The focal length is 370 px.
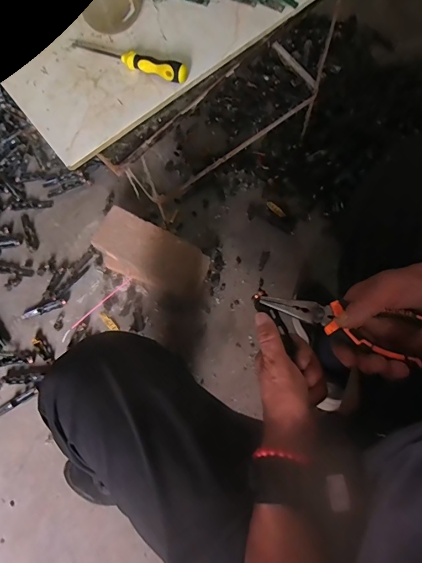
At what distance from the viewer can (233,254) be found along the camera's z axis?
0.83 metres

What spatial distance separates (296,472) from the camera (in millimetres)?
306

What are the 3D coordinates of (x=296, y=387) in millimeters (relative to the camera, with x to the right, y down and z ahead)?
(76, 95, 333)

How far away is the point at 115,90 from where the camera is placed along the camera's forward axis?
442 mm

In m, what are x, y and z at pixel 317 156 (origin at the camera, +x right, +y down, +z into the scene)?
(0.230, -0.269, 0.798)

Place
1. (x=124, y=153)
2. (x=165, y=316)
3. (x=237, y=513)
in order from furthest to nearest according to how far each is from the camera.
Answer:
(x=165, y=316) → (x=124, y=153) → (x=237, y=513)

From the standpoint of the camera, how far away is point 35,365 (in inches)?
30.48

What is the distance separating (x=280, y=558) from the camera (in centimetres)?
27.3

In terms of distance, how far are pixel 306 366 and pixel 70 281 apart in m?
0.63

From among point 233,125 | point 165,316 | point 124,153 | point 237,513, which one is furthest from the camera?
point 233,125

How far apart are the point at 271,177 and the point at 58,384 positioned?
0.68 meters

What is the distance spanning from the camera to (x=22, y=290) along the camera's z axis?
2.706 feet

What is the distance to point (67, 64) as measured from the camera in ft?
1.49

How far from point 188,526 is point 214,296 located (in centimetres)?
53.6

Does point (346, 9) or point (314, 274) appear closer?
point (314, 274)

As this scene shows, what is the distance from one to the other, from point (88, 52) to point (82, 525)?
2.569ft

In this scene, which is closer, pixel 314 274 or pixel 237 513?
pixel 237 513

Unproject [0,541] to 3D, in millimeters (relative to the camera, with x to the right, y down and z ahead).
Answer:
(-388, 479, 684)

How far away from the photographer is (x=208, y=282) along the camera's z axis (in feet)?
2.69

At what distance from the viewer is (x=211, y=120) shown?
0.91 m

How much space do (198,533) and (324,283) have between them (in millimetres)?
602

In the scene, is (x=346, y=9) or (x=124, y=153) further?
(x=346, y=9)

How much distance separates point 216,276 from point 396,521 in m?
0.61
